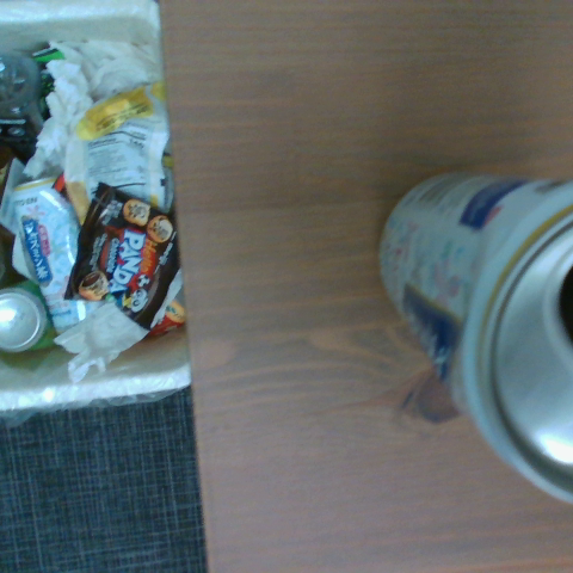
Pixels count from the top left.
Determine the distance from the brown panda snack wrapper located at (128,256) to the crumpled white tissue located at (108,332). About 7.1 centimetres
